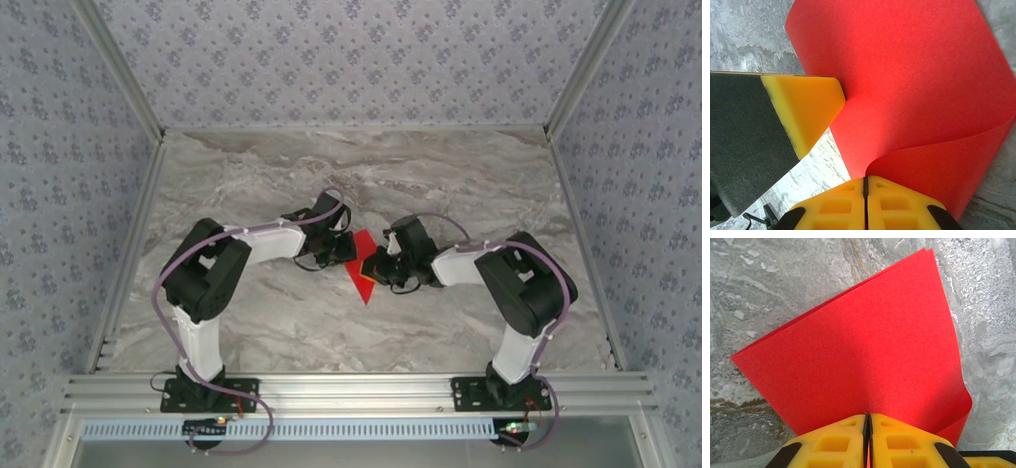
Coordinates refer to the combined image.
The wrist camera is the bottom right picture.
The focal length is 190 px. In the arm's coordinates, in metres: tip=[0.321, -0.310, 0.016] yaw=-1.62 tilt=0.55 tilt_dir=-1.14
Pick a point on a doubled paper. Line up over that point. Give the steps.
Doubled paper: pixel (867, 343)
Spot straight below the gripper: (867, 424)
Offset right in the picture ≈ -0.001 m
Offset up in the picture ≈ 0.041 m
Picture right, in the arm's axes = (cos(yaw), sin(yaw)) = (cos(-1.62), sin(-1.62)) = (-0.049, -0.999)
Picture up, in the arm's axes = (-sin(yaw), cos(yaw)) = (0.999, -0.049)
Move = offset right × picture right + offset up × picture up = -0.001 × (-0.049, -0.999) + 0.041 × (0.999, -0.049) = (0.041, -0.001) m
Goal = tip + move = (0.321, -0.310) + (0.041, -0.001) = (0.362, -0.311) m
Distance to move = √(0.041² + (-0.001)²) = 0.041 m
Lined up to begin with (within 0.02 m)? 0.041 ≥ 0.02, so no
